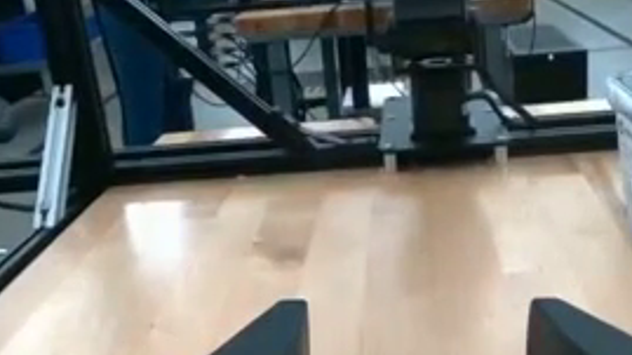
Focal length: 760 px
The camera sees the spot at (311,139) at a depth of 0.78 metres.
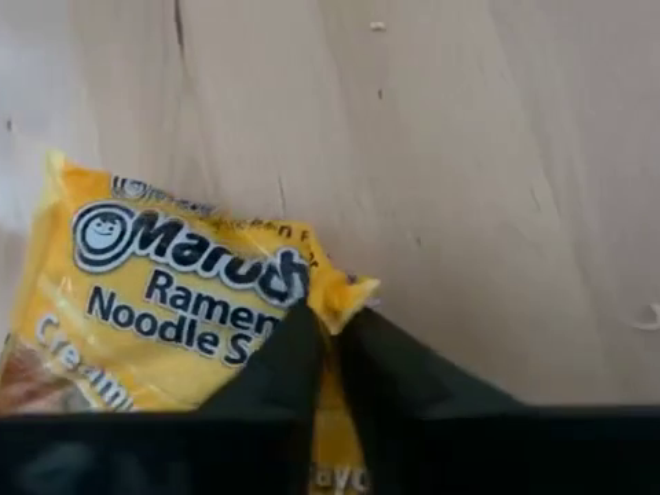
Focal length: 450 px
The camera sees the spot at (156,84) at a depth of 0.16 metres.
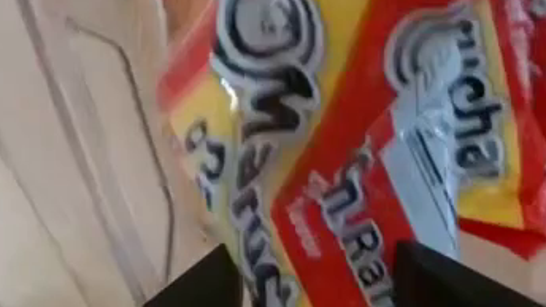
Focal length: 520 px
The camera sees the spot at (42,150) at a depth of 0.23 metres.
